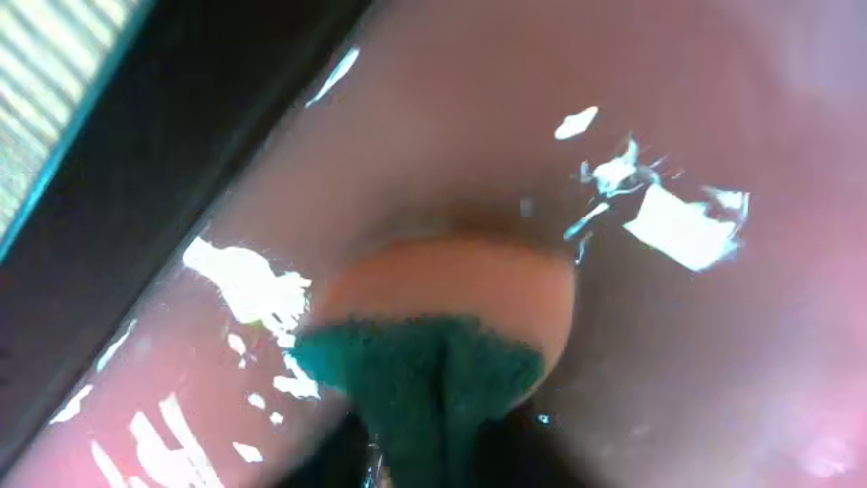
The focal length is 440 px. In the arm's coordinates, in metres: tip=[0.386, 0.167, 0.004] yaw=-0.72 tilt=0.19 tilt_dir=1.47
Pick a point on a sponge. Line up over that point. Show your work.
Sponge: at (434, 338)
Going straight down, the gripper lands at: (432, 388)
Offset right in the image ≈ 0.002 m
Offset up in the image ≈ 0.026 m
Image right, in the arm's axes = (cos(yaw), sin(yaw)) = (cos(-0.72), sin(-0.72)) = (0.752, -0.659)
Image up, in the arm's axes = (-sin(yaw), cos(yaw)) = (0.659, 0.752)
Move = offset right × image right + offset up × image up = 0.002 × (0.752, -0.659) + 0.026 × (0.659, 0.752) = (0.019, 0.018) m
Goal = tip + move = (0.386, 0.167) + (0.019, 0.018) = (0.405, 0.185) m
Distance to move = √(0.019² + 0.018²) = 0.026 m
Lined up already (within 0.02 m)? 0.026 ≥ 0.02, so no
